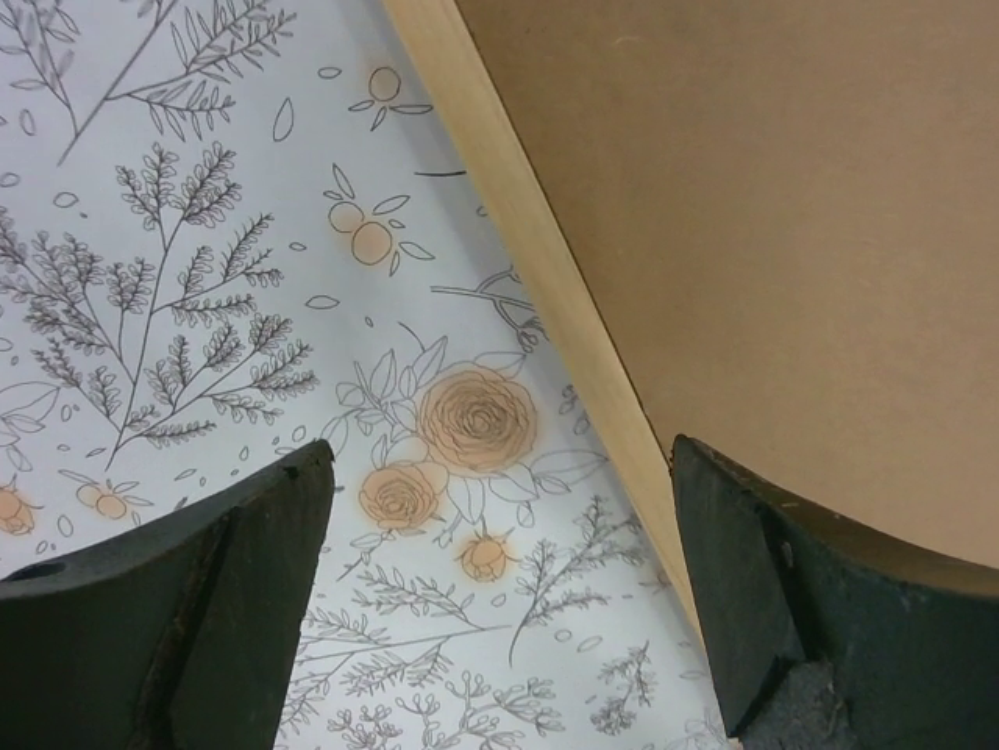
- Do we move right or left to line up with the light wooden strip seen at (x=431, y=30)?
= left
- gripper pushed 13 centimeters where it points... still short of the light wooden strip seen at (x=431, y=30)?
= Nope.
